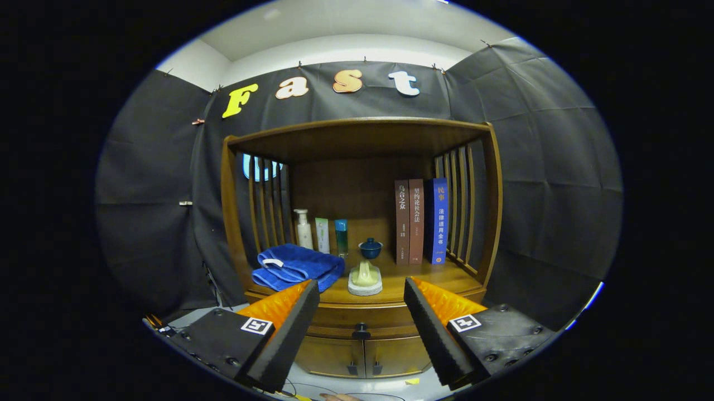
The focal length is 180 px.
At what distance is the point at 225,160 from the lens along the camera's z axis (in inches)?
11.68

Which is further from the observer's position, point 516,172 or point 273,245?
point 516,172

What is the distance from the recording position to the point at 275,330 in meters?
0.06

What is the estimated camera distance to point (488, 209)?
1.019ft

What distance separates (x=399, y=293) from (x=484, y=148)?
399 millimetres

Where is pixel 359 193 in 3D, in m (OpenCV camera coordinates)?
(-0.007, -0.059, 0.645)

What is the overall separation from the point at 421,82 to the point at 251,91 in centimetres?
134.9

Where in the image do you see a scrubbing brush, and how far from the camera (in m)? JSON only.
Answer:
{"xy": [366, 278], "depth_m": 0.352}

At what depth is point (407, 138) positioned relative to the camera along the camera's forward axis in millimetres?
382

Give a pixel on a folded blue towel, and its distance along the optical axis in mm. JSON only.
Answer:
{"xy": [299, 267], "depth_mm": 366}

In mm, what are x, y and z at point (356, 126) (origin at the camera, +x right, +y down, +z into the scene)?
(-9, -168, 299)

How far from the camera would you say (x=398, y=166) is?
62.9 centimetres

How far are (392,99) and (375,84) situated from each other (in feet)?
0.67

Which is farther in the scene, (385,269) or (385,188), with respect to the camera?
(385,188)

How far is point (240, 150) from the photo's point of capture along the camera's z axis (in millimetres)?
347

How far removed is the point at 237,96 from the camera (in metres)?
0.92

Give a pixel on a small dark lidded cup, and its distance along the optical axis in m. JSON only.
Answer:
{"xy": [370, 248], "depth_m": 0.531}

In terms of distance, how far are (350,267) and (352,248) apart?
15.5 centimetres

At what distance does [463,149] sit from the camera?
0.42m

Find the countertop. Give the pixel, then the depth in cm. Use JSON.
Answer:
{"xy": [446, 281], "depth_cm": 36.1}

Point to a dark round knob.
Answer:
(361, 331)

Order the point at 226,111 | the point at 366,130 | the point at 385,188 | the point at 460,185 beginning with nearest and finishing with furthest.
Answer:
the point at 366,130, the point at 460,185, the point at 385,188, the point at 226,111
